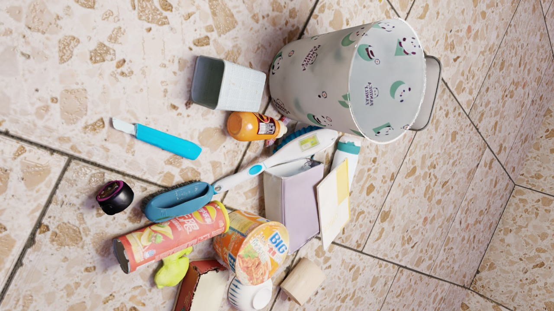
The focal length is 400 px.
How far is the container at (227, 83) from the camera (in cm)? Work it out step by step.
Endpoints: (192, 79), (263, 93)
True size ≈ 13.7 cm
Size in pixels = √((263 − 192)² + (93 − 79)²) = 72 px
Depth = focal length × true size ÷ size in pixels = 400 × 13.7 ÷ 72 = 76.1 cm
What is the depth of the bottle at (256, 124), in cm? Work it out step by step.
Endpoints: (226, 127), (286, 127)
True size ≈ 12.8 cm
Size in pixels = 286 − 226 = 60 px
Depth = focal length × true size ÷ size in pixels = 400 × 12.8 ÷ 60 = 85.3 cm
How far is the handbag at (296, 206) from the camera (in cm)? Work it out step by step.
Endpoints: (295, 160), (289, 254)
True size ≈ 22.9 cm
Size in pixels = √((295 − 289)² + (254 − 160)²) = 94 px
Depth = focal length × true size ÷ size in pixels = 400 × 22.9 ÷ 94 = 97.4 cm
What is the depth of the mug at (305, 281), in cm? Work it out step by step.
Endpoints: (316, 264), (289, 297)
True size ≈ 11.9 cm
Size in pixels = √((316 − 289)² + (297 − 264)²) = 43 px
Depth = focal length × true size ÷ size in pixels = 400 × 11.9 ÷ 43 = 110.7 cm
